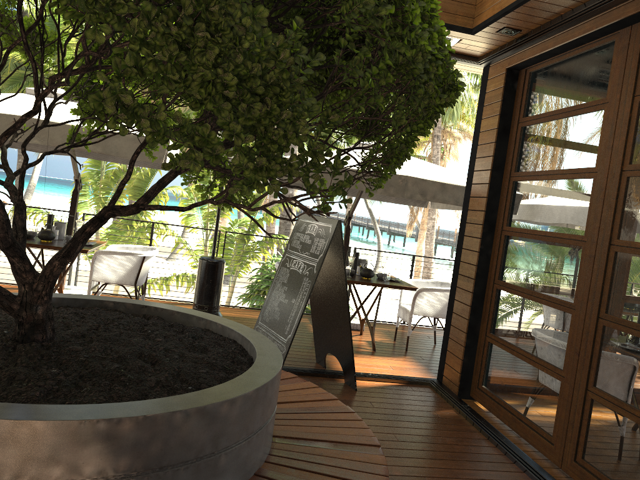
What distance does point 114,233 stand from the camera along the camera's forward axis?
12065 mm

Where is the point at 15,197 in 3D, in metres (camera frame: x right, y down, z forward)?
(-1.27, -0.13, 2.32)

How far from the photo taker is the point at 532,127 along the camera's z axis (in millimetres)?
4402

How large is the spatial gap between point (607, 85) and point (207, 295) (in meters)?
4.44

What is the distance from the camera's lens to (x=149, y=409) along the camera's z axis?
5.06 feet

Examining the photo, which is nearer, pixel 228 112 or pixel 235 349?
pixel 228 112

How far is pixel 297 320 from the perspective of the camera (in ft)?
14.2

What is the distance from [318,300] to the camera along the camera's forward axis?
501 cm

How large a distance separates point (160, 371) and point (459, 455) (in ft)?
7.85

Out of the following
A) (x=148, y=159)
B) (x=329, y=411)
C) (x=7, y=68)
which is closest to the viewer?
(x=329, y=411)

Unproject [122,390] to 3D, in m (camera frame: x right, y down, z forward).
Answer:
(-0.62, 0.50, 1.73)

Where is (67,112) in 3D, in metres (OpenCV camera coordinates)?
(-2.28, -1.05, 5.00)

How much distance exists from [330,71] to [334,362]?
147 inches

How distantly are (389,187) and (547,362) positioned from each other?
2.10 metres

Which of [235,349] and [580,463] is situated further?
[580,463]

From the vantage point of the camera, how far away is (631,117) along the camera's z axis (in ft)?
10.9

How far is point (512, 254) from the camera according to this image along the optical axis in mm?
4453

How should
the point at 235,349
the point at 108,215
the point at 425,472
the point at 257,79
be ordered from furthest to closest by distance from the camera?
1. the point at 425,472
2. the point at 235,349
3. the point at 108,215
4. the point at 257,79

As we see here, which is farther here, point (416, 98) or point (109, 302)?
point (109, 302)

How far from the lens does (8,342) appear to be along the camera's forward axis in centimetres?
198

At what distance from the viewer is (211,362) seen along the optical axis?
2123 mm

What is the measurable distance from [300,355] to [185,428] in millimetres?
3930

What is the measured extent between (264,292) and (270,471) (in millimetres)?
10345
